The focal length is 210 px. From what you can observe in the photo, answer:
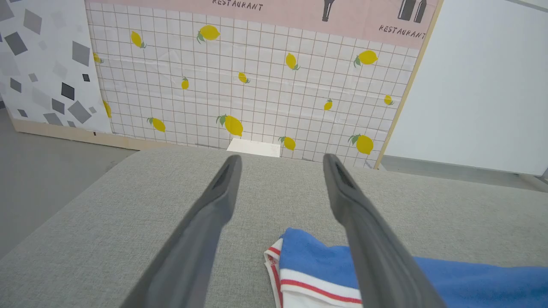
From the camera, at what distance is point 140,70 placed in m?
0.784

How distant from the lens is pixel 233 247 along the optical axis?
0.752 ft

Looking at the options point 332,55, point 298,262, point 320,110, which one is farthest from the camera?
point 320,110

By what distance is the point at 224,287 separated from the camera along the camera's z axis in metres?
0.193

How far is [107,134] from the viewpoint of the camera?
920 mm

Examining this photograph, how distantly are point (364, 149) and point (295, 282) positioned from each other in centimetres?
77.7

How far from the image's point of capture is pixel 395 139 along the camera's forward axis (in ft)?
3.373

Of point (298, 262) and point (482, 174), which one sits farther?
point (482, 174)

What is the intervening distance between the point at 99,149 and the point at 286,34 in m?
0.944

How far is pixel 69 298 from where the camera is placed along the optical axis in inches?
6.69

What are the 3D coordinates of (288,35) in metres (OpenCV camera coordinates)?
(0.054, -0.372, 0.703)

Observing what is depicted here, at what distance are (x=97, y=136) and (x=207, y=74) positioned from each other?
1.992 feet

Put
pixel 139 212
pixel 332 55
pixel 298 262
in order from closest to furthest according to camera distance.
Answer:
pixel 298 262 < pixel 139 212 < pixel 332 55

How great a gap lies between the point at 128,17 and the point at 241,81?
1.412 ft

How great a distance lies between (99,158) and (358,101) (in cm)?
108.4

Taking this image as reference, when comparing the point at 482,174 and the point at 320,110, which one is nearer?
the point at 320,110

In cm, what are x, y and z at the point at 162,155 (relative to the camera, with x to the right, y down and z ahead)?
(-20.6, 1.6, 39.5)

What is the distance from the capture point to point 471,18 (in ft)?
2.548

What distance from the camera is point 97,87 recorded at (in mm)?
819

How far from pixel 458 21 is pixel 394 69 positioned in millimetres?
374

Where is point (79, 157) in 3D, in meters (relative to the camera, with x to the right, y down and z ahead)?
(-0.814, 0.049, 0.870)

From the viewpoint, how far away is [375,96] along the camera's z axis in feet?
2.548

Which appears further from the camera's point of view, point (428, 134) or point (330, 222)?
point (428, 134)
